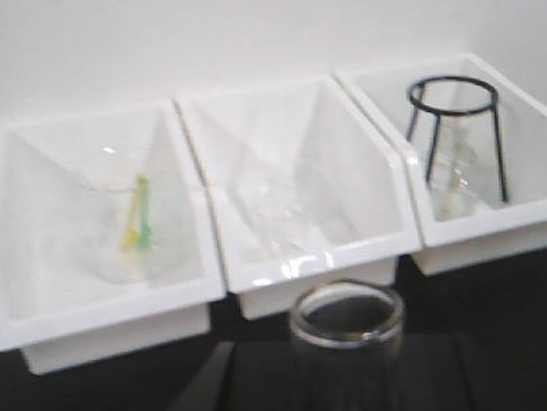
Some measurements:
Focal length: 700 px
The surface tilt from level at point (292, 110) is 87 degrees.
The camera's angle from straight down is 57 degrees.
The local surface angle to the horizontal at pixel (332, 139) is 81 degrees.
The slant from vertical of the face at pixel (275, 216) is 87 degrees.
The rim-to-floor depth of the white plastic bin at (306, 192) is 10.7 centimeters.
